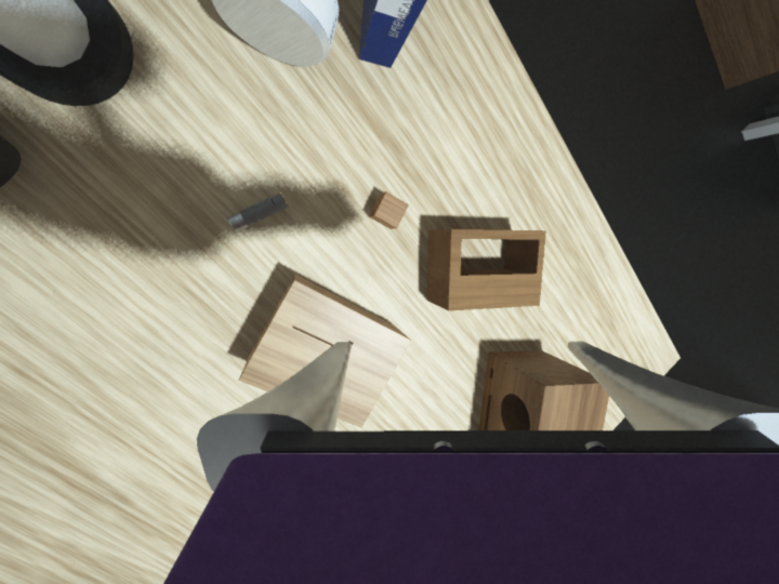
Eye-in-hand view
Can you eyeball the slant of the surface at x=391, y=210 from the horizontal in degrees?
0 degrees
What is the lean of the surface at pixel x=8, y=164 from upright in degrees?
0 degrees
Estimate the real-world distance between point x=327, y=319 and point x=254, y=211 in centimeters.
11.2 cm
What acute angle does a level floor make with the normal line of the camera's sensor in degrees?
72 degrees
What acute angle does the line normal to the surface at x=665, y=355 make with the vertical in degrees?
0 degrees
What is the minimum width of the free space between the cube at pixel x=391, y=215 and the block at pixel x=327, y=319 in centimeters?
8.3 cm
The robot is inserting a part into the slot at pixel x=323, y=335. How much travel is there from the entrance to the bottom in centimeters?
0.8 cm
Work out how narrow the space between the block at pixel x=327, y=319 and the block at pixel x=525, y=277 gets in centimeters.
4.3 cm
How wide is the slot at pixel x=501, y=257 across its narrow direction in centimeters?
3.3 cm
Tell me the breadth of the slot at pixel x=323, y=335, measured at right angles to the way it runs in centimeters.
1.1 cm
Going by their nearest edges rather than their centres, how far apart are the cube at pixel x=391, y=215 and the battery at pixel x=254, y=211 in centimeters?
7.5 cm
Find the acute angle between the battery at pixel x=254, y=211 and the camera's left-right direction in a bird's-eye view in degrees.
27 degrees
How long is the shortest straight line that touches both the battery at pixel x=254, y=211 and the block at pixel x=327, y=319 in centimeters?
5.6 cm
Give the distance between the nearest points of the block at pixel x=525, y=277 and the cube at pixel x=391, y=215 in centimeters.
3.7 cm
